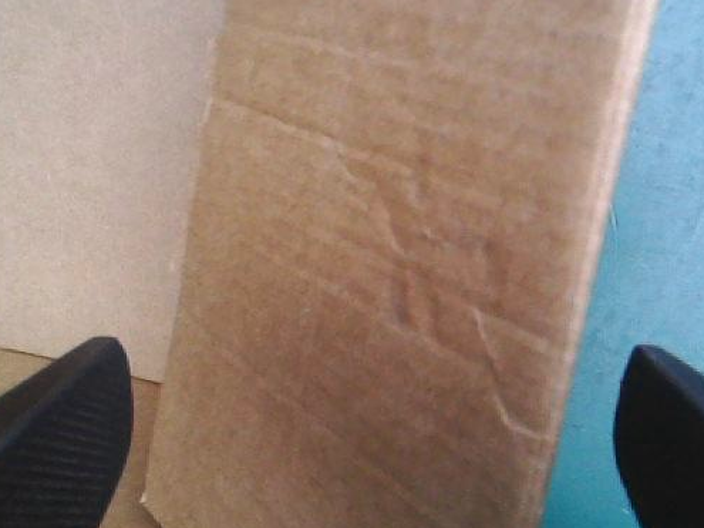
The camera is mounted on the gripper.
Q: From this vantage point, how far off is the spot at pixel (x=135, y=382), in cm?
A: 24
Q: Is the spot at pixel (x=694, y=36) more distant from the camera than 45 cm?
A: nope
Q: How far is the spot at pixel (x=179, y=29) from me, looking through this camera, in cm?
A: 21
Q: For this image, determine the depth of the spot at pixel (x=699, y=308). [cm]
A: 20
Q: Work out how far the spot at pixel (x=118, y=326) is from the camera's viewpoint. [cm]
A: 24
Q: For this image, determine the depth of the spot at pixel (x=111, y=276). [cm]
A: 23
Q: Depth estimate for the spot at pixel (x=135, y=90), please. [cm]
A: 21
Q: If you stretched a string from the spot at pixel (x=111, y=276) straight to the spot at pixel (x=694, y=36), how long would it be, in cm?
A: 19
